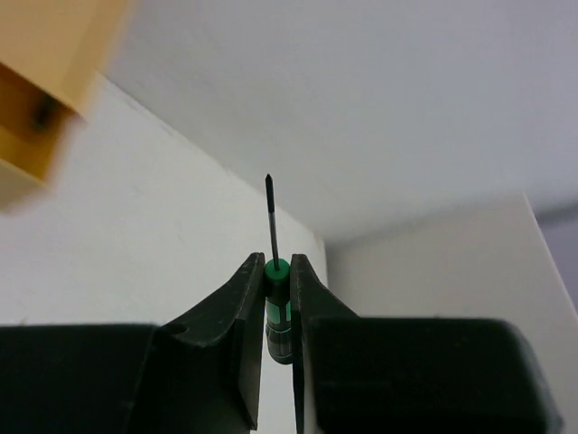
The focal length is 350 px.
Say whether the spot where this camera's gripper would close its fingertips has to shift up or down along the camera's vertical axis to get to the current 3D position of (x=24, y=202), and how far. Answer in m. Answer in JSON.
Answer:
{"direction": "up", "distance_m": 0.030}

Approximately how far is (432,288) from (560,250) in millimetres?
368

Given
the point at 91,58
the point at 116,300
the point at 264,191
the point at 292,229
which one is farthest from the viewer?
the point at 292,229

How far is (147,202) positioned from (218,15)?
0.945 ft

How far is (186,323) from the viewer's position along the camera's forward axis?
77mm

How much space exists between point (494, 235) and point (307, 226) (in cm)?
46.4

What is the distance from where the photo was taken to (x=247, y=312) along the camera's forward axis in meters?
0.089

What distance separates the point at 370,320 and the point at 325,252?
3.468ft

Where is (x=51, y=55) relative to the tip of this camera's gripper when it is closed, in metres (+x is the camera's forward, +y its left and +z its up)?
(0.096, 0.164, 0.134)

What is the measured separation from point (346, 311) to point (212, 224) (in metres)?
0.601

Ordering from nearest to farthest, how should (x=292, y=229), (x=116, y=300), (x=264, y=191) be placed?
1. (x=116, y=300)
2. (x=264, y=191)
3. (x=292, y=229)

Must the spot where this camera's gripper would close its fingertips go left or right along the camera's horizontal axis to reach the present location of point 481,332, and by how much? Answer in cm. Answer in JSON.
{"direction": "right", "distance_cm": 2.4}

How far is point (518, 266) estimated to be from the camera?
793 millimetres

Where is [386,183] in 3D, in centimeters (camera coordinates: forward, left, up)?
(80.0, -21.4, 8.6)

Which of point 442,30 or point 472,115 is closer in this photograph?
point 442,30

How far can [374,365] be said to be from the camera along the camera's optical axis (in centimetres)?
3.2

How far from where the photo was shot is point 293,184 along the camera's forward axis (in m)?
0.800

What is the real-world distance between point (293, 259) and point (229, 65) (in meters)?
0.489

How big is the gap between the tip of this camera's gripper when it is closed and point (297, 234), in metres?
0.784

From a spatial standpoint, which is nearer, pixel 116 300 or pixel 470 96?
pixel 116 300

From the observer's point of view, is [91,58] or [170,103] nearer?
[91,58]

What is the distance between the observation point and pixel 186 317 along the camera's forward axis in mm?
83

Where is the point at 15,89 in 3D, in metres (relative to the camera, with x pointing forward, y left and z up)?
(0.278, 0.220, 0.105)

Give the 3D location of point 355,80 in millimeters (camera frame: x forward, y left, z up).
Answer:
(564, -102, 226)

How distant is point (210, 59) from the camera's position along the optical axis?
53.1 centimetres

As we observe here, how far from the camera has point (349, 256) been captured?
1.048m

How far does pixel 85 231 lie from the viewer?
1.479 ft
